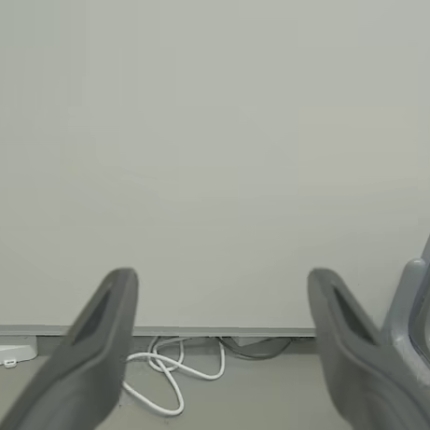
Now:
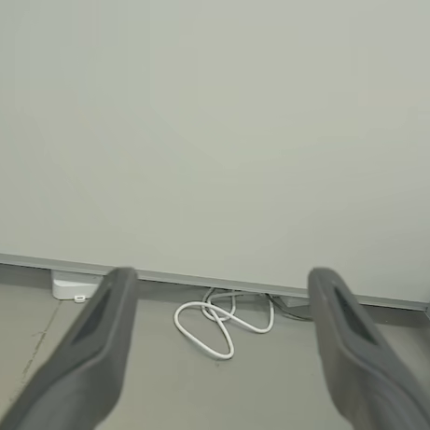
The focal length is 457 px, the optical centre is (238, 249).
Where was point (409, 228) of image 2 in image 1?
[353, 256]
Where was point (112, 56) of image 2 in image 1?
[21, 102]
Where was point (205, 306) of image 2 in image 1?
[151, 356]
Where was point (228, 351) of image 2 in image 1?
[177, 405]
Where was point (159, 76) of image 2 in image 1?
[76, 121]
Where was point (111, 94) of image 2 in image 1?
[24, 143]
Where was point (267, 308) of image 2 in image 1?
[217, 350]
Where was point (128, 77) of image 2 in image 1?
[41, 124]
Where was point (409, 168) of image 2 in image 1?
[348, 197]
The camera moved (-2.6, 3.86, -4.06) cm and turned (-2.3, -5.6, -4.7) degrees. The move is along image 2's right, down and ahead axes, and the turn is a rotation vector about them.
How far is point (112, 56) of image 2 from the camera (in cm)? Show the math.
Same point in image 1: (21, 102)
Lens distortion: small
Without the rotation = (21, 102) rotated by (2.3, 5.6, 4.7) degrees = (84, 73)
Parallax in x = 84 − 112 = -28 px
Pixels from centre = 84 − 238 = -154 px
Depth = (focal length × move right − pixels from centre × move ahead) ÷ parallax = (457 × (-2.6) − (-154) × (-4.06)) ÷ (-28) = (-1188.2 − 625.24) ÷ (-28) = -1813.44 ÷ (-28) = 64.8 cm
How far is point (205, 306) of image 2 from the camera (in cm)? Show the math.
Same point in image 1: (151, 356)
Lens distortion: small
Without the rotation = (151, 356) rotated by (2.3, 5.6, 4.7) degrees = (190, 330)
Parallax in y = 330 − 306 = 24 px
Pixels from centre = 330 − 249 = 81 px
Depth = (focal length × move down − pixels from centre × move ahead) ÷ parallax = (457 × 3.86 − 81 × (-4.06)) ÷ 24 = (1764.02 − (-328.86)) ÷ 24 = 2092.88 ÷ 24 = 87.2 cm
